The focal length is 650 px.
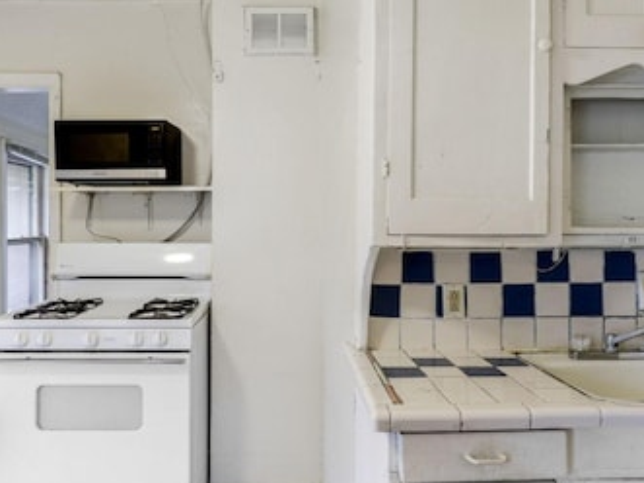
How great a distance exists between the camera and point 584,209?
1.96 meters

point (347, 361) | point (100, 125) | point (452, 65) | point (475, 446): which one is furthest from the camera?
point (100, 125)

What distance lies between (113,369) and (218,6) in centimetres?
151

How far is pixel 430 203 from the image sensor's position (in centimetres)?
170

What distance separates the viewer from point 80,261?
9.68ft

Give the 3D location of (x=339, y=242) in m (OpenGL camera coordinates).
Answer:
(0.06, 0.00, -2.23)

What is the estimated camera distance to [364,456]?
5.91ft

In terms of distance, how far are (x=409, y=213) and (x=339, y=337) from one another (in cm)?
71

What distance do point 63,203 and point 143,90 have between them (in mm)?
659

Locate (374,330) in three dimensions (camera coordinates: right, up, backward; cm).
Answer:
(16, -27, -201)

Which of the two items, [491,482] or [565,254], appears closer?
[491,482]

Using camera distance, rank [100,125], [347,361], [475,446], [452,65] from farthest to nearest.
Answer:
[100,125] → [347,361] → [452,65] → [475,446]

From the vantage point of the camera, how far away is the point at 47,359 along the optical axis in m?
2.28

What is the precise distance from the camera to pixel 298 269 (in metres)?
2.71

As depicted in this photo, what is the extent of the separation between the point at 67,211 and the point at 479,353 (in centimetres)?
205

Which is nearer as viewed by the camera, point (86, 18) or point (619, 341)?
point (619, 341)

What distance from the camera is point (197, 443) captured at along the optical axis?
8.24ft

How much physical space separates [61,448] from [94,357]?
350 mm

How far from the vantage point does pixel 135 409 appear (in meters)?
2.34

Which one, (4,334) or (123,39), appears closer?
(4,334)

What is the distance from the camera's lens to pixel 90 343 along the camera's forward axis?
229 centimetres

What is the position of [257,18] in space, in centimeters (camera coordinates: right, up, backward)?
(-27, 92, -265)

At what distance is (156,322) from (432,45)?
1364mm
